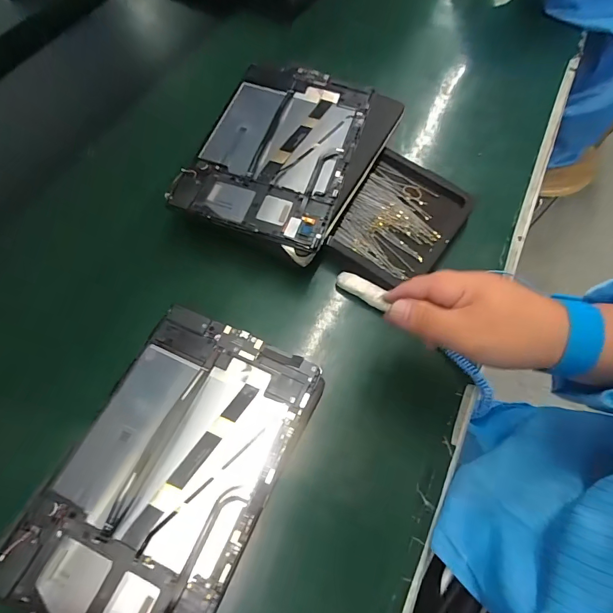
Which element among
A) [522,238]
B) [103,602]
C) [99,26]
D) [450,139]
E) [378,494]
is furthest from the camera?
[99,26]

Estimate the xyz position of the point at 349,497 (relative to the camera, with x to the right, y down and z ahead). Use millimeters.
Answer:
(34, 153, 294)

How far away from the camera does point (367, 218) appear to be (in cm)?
40.8

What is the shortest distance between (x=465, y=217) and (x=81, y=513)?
44.2cm

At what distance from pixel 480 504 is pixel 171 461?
232mm

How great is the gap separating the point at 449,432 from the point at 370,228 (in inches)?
8.38

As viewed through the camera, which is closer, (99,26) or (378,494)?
(378,494)

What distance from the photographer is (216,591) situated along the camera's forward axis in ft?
0.804

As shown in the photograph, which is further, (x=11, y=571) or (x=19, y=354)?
(x=19, y=354)

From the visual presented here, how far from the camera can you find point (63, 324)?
0.403 metres

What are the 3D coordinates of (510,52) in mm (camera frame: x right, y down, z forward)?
(359, -445, 714)

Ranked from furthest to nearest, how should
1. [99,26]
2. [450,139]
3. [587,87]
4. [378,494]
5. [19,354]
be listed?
[587,87], [99,26], [450,139], [19,354], [378,494]

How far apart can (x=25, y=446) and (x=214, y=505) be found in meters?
0.196

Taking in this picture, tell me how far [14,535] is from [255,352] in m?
0.215

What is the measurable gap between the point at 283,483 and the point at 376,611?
110 mm

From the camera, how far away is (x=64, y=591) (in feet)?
0.782

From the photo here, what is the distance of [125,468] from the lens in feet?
0.908

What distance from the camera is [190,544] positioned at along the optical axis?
257mm

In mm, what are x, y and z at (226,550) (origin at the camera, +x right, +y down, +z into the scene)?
(-57, 174, 256)

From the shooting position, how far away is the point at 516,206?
45.6cm

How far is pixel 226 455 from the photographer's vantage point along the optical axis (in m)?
0.287

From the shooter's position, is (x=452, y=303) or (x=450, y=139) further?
(x=450, y=139)

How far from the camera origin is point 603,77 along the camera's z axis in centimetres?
69.7
